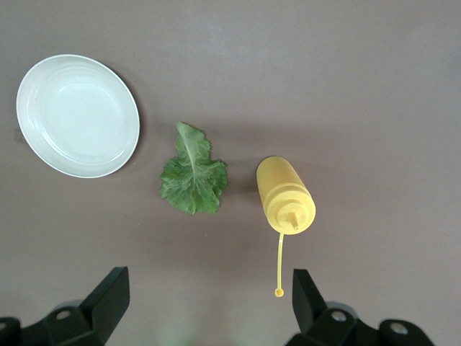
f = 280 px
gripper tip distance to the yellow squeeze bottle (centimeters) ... 19.1
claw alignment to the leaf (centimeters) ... left: 5.1, up: 1.2
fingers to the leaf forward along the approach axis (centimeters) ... 32.7
